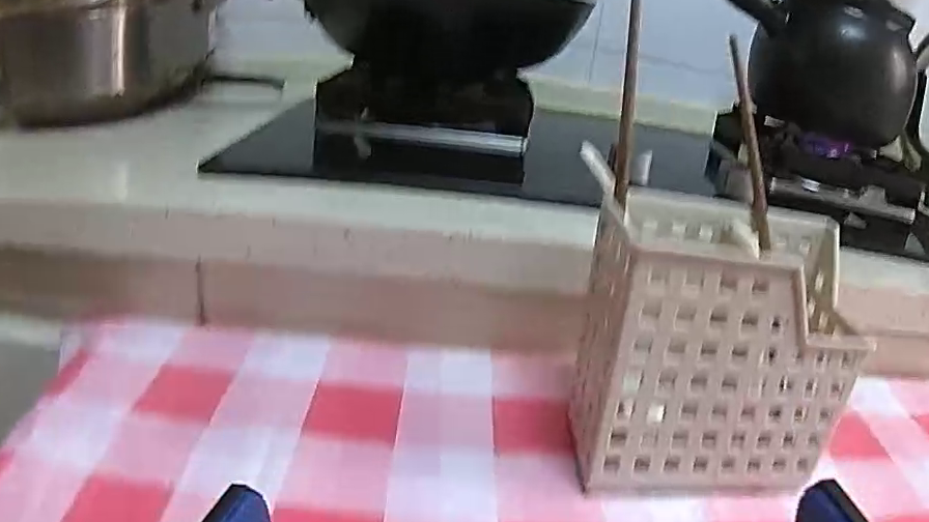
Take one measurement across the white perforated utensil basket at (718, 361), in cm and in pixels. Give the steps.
Actual size ≈ 15.8 cm
Edge pixels: (703, 489), (745, 214)
Size in pixels = sqrt((745 - 703)^2 + (489 - 214)^2) = 278 px
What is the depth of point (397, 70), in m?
0.59
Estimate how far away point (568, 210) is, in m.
0.47
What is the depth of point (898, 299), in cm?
44.7
